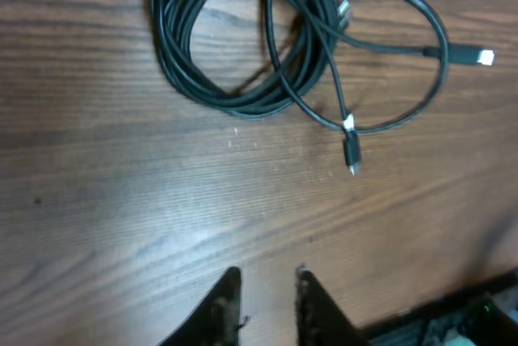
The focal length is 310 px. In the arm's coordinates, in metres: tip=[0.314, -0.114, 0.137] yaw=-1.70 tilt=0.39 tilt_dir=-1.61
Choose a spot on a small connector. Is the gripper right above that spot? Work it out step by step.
Small connector: at (465, 54)
Going straight down, the gripper lands at: (192, 142)
Gap right in the picture ~ 0.167 m
Gap up in the picture ~ 0.060 m
Picture right, in the arm's axes = (cos(yaw), sin(yaw)) = (cos(-1.70), sin(-1.70)) = (-0.129, -0.992)
Picture up, in the arm's axes = (-sin(yaw), cos(yaw)) = (0.992, -0.129)
Move = gap right * picture right + gap up * picture up = 0.167 * (-0.129, -0.992) + 0.060 * (0.992, -0.129) = (0.038, -0.173) m
Target = tip + move = (0.314, -0.114) + (0.038, -0.173) = (0.352, -0.287) m
Distance to move = sqrt(0.038**2 + (-0.173)**2) = 0.177 m
Lined up (within 0.02 m)? 0.177 >= 0.02, so no
